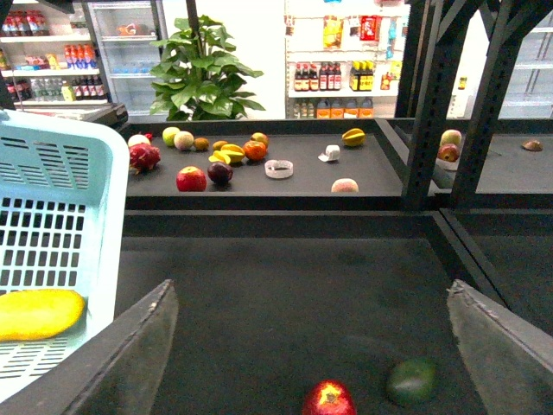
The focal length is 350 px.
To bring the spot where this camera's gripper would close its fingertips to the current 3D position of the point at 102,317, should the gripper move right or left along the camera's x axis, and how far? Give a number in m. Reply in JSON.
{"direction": "left", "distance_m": 0.184}

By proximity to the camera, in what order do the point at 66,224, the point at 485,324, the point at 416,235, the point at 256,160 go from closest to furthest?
the point at 485,324
the point at 66,224
the point at 416,235
the point at 256,160

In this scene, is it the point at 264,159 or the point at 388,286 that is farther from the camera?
the point at 264,159

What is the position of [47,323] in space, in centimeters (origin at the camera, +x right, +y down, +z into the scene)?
(-29.0, 14.2, 43.1)

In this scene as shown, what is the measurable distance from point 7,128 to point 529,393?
456 millimetres

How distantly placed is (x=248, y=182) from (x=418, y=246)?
587 mm

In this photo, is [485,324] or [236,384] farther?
[236,384]

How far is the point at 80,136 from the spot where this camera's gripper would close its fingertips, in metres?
0.37

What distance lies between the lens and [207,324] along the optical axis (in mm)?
656

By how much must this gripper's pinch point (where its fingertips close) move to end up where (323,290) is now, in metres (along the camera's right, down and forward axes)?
(0.089, 0.143, 0.621)

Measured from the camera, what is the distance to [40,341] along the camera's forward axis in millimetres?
442

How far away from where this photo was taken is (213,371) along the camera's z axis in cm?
57.2

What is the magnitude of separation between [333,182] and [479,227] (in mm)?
450

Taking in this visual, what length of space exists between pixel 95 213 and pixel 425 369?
545 millimetres

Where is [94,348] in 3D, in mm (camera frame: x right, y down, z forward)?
(-38, 28, 71)

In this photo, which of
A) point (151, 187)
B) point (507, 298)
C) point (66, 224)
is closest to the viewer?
point (66, 224)

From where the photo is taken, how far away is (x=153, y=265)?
0.80 metres

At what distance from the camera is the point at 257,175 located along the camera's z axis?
47.94 inches

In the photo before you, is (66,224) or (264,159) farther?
(264,159)

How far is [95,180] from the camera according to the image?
0.46 metres

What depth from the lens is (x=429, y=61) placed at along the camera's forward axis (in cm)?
71.6

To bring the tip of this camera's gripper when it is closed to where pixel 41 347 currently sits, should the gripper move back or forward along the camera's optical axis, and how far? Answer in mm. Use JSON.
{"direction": "forward", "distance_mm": 316}

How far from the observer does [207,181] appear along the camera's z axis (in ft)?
3.87

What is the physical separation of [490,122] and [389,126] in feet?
2.24

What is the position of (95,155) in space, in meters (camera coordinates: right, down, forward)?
(-0.216, -0.067, 0.406)

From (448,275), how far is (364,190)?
1.396 feet

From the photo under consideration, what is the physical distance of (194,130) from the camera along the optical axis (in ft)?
5.25
